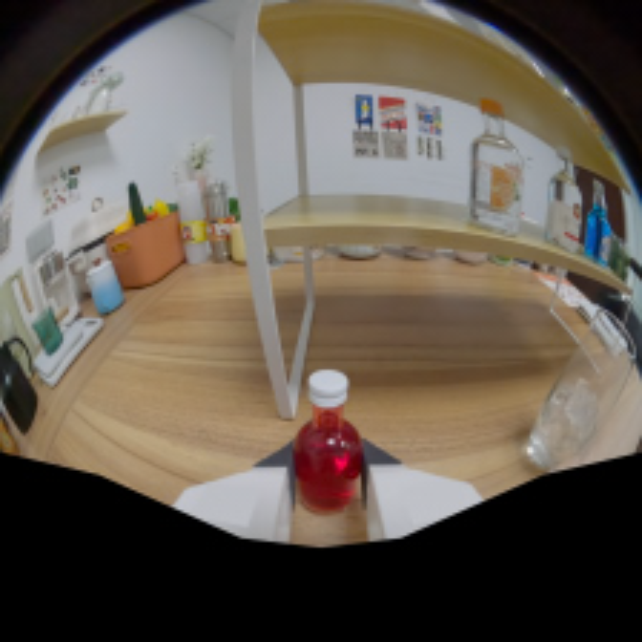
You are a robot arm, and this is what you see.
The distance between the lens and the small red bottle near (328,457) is 10.3 centimeters.
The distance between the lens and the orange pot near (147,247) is 43.9 centimeters.
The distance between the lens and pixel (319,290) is 41.3 centimeters.
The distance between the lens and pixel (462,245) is 11.3 centimeters.
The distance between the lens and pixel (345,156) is 152.6 centimeters.
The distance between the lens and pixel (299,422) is 20.3 centimeters.
